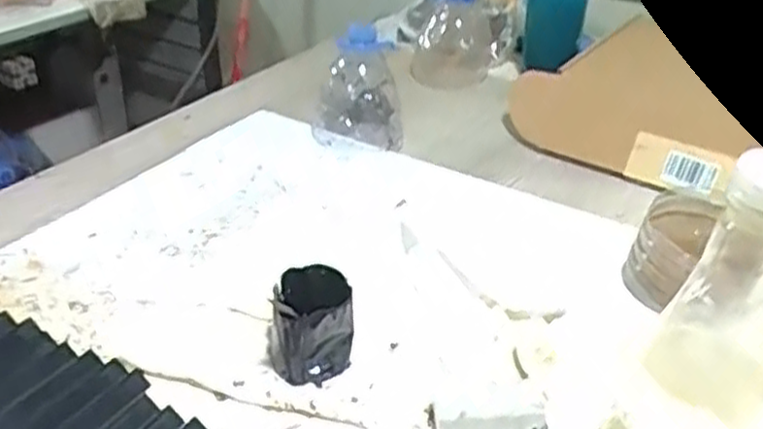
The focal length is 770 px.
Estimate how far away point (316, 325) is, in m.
0.50
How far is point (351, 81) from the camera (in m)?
0.77
